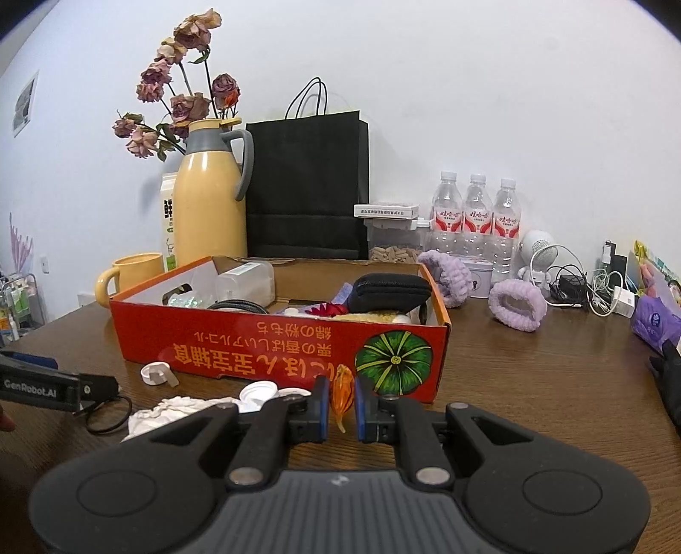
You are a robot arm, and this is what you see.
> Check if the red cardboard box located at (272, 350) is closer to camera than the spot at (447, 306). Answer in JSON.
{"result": true}
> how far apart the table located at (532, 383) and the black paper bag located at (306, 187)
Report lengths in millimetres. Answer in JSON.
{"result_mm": 498}
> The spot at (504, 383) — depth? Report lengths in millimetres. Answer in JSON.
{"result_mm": 264}
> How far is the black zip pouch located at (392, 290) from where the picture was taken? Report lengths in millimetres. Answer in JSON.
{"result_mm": 280}
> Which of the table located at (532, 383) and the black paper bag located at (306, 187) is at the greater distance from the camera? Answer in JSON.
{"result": "black paper bag"}
